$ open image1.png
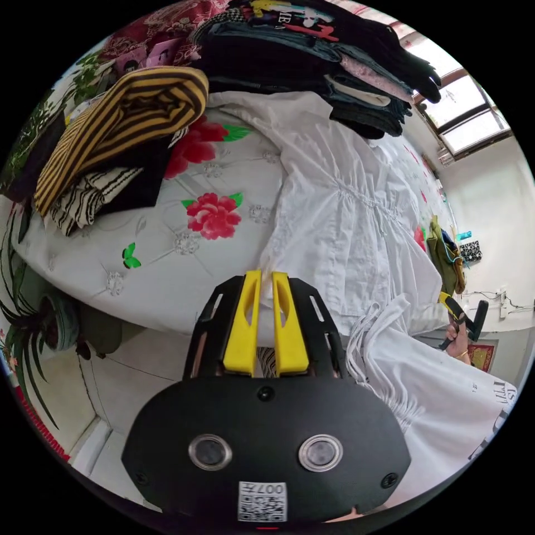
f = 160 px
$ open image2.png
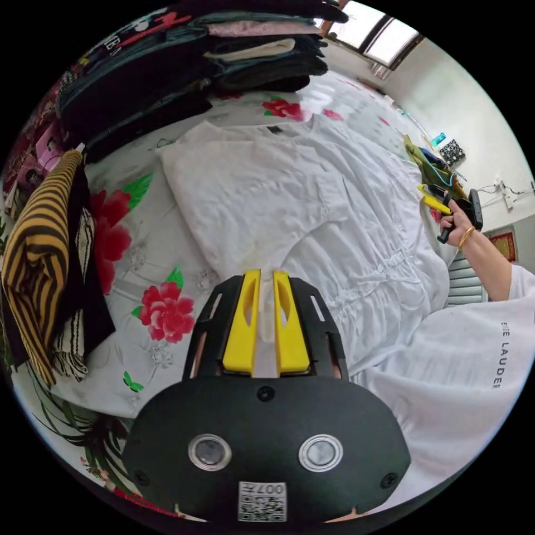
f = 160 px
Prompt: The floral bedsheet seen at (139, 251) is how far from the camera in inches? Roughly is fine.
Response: Depth: 8 inches.

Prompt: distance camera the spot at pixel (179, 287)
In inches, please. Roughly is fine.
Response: I'd say 8 inches.

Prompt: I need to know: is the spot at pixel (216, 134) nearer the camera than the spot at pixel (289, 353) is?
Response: no

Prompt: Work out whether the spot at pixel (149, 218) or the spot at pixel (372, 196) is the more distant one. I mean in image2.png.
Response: The spot at pixel (372, 196) lies farther out.

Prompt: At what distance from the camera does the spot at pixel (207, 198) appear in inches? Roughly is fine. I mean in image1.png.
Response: Estimated at 9 inches.

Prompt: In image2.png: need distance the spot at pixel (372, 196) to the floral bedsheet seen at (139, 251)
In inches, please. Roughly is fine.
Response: Estimated: 18 inches.

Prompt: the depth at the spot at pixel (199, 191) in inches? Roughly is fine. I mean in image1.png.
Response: Somewhere near 9 inches.

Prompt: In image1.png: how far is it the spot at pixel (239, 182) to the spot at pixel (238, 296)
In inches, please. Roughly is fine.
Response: Best guess: 10 inches.

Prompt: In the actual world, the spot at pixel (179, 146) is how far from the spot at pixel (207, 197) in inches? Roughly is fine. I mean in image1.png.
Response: I'd say 6 inches.

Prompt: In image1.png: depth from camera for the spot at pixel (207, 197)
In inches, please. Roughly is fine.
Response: 9 inches from the camera.

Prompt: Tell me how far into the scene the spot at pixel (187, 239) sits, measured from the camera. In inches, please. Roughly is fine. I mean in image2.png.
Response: 8 inches.

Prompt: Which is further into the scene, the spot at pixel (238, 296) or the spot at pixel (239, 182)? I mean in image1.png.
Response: The spot at pixel (239, 182) is more distant.

